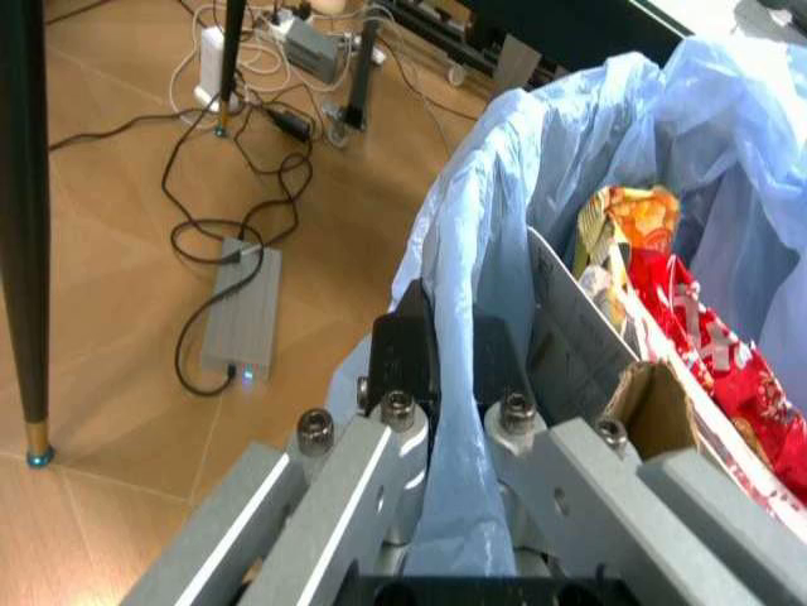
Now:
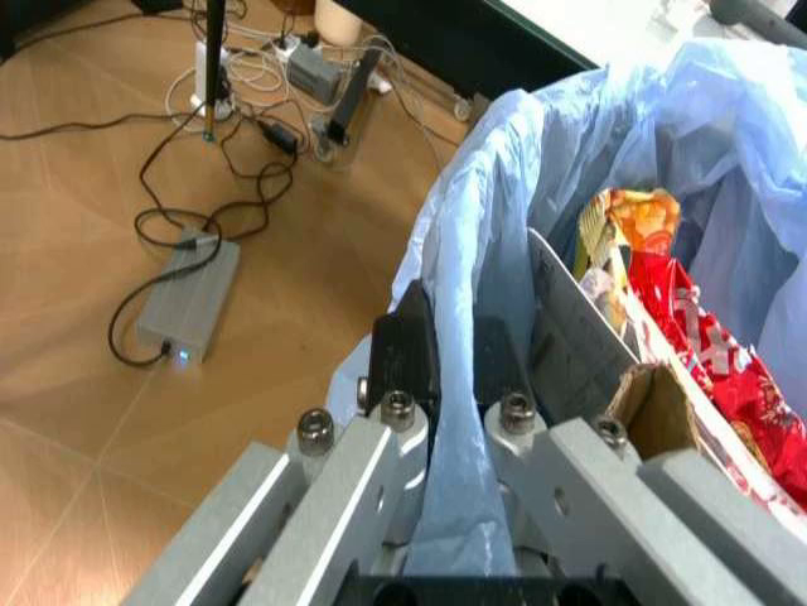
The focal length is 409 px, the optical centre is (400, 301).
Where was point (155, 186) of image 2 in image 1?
[180, 195]
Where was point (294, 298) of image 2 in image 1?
[338, 297]
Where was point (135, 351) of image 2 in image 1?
[204, 380]
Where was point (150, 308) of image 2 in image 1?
[210, 333]
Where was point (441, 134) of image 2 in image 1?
[440, 103]
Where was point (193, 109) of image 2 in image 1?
[203, 104]
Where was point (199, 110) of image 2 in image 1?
[211, 105]
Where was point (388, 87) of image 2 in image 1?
[384, 57]
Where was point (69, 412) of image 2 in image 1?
[151, 455]
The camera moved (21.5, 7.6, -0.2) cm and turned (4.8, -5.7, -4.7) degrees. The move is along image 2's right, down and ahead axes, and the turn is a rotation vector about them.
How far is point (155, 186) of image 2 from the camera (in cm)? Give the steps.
In image 1: (180, 195)
Lens distortion: small, but non-square pixels can throw off triangulation
Depth by eye ≈ 105.4 cm
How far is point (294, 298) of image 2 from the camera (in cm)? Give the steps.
In image 1: (338, 297)
Lens distortion: small
Without the rotation = (338, 297) rotated by (-4.8, 5.7, 4.7) degrees = (378, 328)
Shift in x = 378 - 294 = 84 px
Pixels from centre = 378 - 400 = -22 px
Depth = (focal length * move right - pixels from centre * move ahead) / shift = (409 * 21.5 - (-22) * (-0.2)) / 84 = (8793.5 - 4.4) / 84 = 8789.1 / 84 = 104.6 cm
